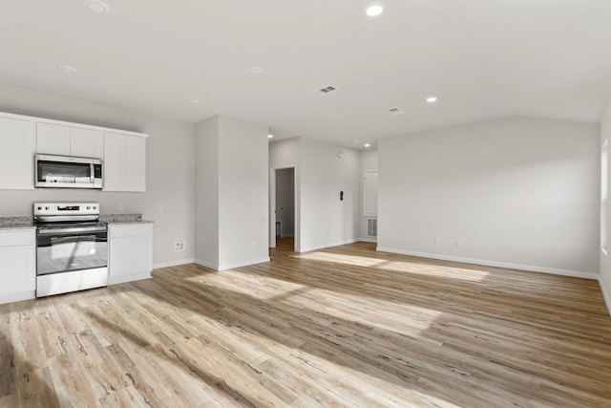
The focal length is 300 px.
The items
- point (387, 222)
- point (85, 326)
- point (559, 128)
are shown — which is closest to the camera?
point (85, 326)

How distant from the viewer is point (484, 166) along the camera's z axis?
18.8 ft

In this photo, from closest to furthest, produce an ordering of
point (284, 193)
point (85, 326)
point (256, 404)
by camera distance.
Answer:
point (256, 404)
point (85, 326)
point (284, 193)

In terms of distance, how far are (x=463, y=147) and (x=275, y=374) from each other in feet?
18.6

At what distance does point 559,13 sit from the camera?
2195 millimetres

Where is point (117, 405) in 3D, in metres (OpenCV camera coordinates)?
(-1.14, 1.22, 1.79)

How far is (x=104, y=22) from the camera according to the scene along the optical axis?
8.17 ft

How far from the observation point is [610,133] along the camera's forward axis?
352 cm

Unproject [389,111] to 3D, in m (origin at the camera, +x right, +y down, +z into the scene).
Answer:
(1.44, -1.58, 5.03)

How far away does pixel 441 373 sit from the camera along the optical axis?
2152mm

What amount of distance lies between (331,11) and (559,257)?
5463mm

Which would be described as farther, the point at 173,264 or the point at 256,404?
the point at 173,264

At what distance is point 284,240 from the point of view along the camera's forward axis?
9.12 metres

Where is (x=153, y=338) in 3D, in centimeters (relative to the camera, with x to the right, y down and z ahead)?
(-137, 121, 265)

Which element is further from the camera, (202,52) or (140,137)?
(140,137)

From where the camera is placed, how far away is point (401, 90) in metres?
4.02

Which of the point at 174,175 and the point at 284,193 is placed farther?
the point at 284,193

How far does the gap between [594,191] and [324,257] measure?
4744 mm

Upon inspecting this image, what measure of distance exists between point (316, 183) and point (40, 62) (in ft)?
17.9

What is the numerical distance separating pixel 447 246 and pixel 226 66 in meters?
5.41

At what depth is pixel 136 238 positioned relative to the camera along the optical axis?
4.50 m

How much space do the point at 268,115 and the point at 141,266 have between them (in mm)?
3214

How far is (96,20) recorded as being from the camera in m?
2.46
